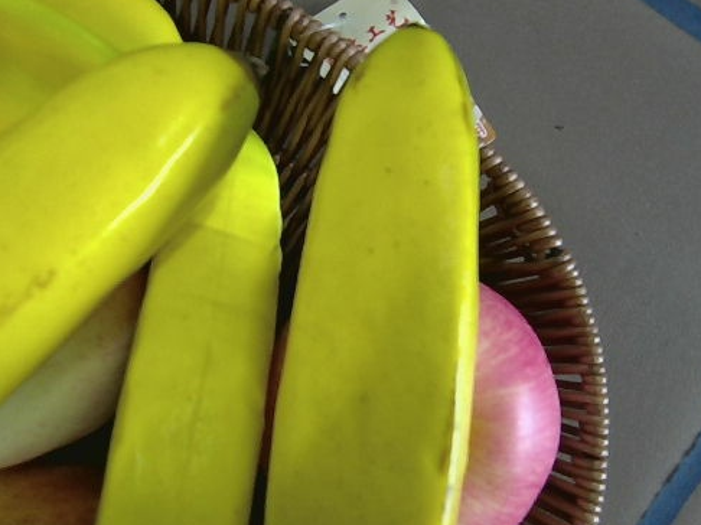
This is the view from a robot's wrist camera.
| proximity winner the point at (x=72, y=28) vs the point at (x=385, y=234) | The point at (x=385, y=234) |
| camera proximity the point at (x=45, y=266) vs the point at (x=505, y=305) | The point at (x=45, y=266) |
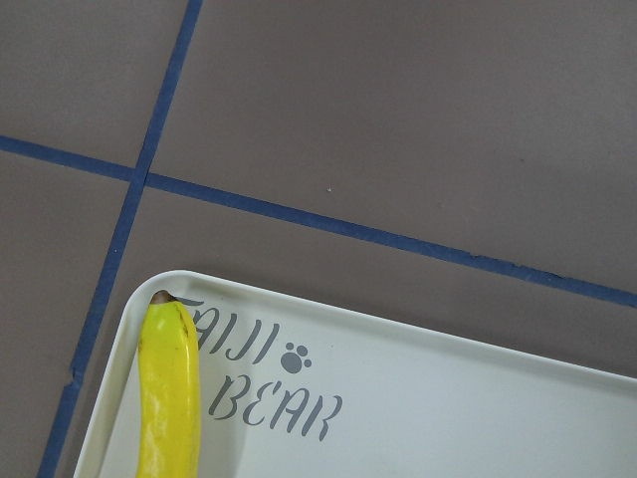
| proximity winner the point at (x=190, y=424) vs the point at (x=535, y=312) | The point at (x=190, y=424) |
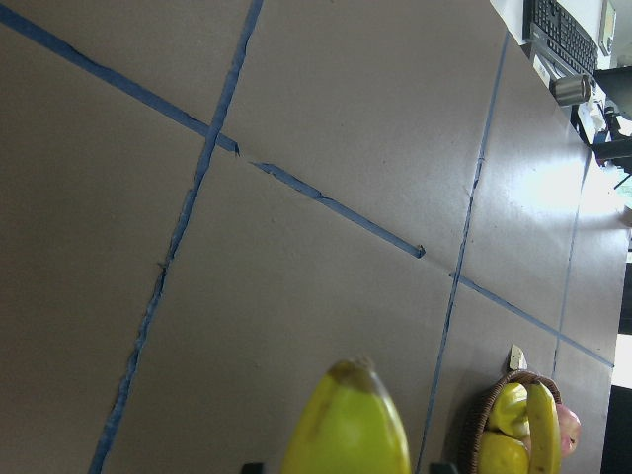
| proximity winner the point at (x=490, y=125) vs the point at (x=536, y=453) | The point at (x=536, y=453) |
